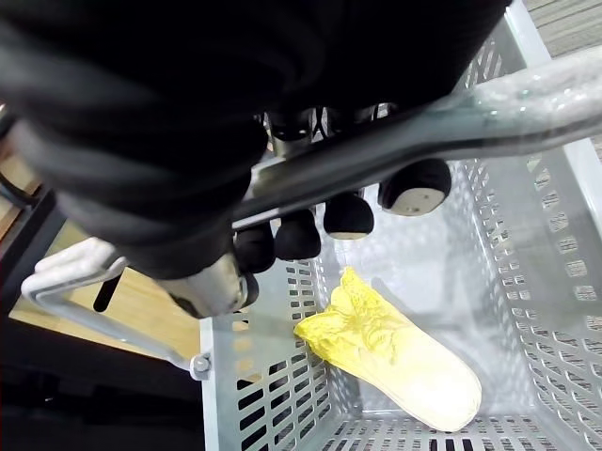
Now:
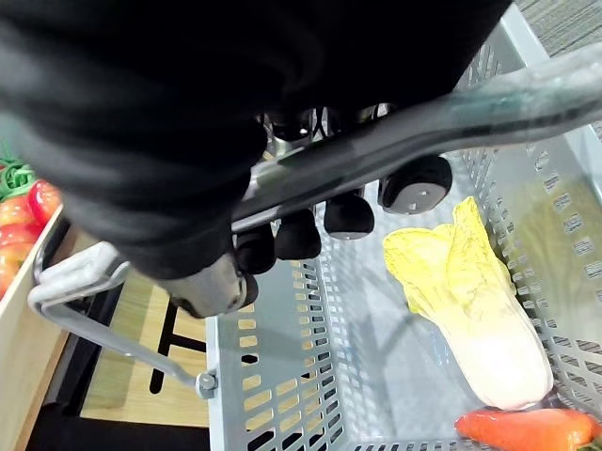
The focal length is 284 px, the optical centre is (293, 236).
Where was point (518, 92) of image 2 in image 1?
moved
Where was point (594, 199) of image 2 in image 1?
out of view
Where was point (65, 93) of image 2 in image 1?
on the gripper
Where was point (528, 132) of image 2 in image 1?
on the gripper
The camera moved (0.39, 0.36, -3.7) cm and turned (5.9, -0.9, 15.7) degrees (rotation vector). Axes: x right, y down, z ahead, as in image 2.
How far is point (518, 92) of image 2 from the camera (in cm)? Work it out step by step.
Match in image 1: it moved, so can't triangulate
Depth by eye ≈ 6.7 cm
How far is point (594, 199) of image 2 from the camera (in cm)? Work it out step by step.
Match in image 1: out of view, so can't triangulate
Depth by eye ≈ 12.5 cm
